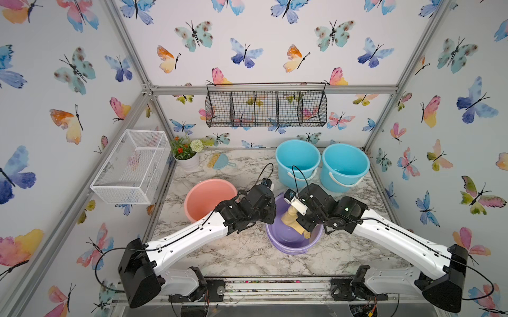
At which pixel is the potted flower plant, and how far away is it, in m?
(186, 153), 1.021 m
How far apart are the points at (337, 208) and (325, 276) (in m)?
0.435
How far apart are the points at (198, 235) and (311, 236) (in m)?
0.479
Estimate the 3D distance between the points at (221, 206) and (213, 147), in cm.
79.8
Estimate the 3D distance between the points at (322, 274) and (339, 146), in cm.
58.6
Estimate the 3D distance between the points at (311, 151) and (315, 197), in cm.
46.9
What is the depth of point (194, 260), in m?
0.829
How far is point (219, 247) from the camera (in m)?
0.867
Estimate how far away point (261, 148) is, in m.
1.275
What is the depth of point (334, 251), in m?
0.854
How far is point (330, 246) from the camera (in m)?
0.866
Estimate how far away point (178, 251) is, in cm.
43.6
